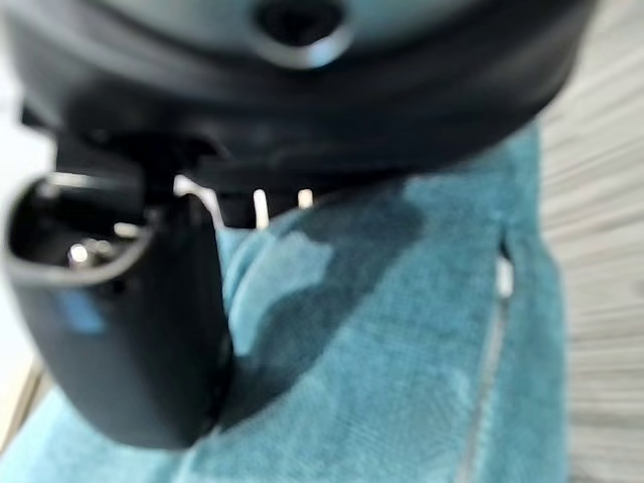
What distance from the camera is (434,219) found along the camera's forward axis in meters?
0.086

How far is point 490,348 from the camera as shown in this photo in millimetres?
74

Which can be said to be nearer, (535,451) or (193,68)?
(193,68)

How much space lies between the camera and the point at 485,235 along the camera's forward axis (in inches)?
3.24

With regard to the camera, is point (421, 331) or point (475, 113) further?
point (421, 331)

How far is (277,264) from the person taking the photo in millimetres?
98

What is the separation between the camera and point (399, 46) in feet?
0.145

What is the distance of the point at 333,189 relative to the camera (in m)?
0.093

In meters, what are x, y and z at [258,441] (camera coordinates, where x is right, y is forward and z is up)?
(-0.016, 0.077, -0.048)

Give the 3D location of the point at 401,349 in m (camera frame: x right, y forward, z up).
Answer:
(0.020, 0.077, -0.025)

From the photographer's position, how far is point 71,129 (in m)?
0.053

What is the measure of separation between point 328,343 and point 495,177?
0.066 metres

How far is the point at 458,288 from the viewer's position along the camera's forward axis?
0.079 meters

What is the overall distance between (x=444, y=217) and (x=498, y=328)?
0.032m

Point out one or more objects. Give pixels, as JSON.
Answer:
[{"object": "cushion", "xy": [403, 333]}]

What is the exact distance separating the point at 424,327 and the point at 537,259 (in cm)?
3.8

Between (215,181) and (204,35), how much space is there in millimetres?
37

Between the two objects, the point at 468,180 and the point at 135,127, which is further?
the point at 468,180
